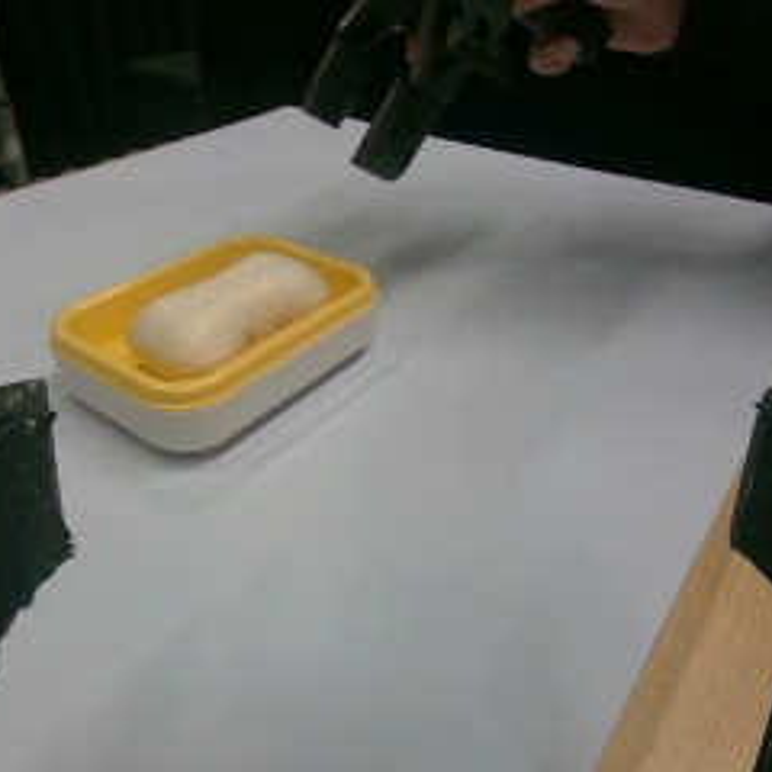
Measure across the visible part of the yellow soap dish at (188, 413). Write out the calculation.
Physical size ≈ 13.7 cm
Opposite edges: (81, 401), (371, 277)
Apparent size = √((371 - 81)² + (401 - 277)²) = 315 px
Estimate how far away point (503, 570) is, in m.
0.229
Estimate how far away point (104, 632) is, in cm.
21.0
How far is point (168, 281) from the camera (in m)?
0.330
